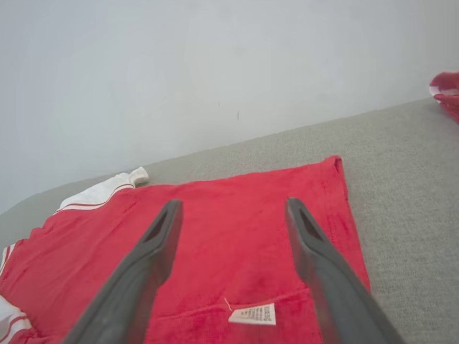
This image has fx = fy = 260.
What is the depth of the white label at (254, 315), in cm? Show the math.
True size ~ 3.1 cm
Opposite edges: (228, 318), (274, 314)
Size in the image = sqrt((274 - 228)**2 + (318 - 314)**2) = 46 px
Distance from the camera = focal length * true size / size in the image = 260 * 3.1 / 46 = 17.5 cm
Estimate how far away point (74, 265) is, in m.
0.272
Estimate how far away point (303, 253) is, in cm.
8.4
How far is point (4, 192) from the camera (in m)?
0.843
